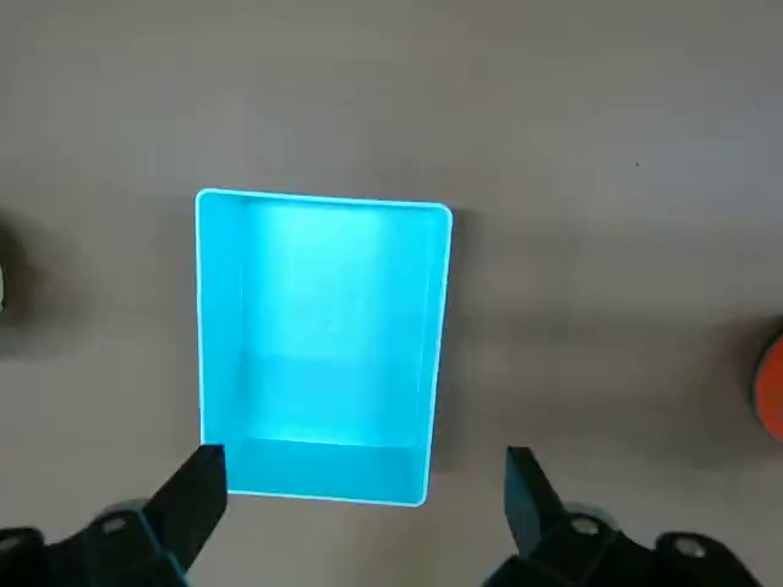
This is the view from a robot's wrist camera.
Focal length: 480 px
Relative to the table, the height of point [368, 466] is four centimetres.
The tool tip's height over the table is forty-one centimetres.
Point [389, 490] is eight centimetres above the table.
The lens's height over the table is fifty-five centimetres.
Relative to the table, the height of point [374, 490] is eight centimetres.
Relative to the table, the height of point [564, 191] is zero centimetres.
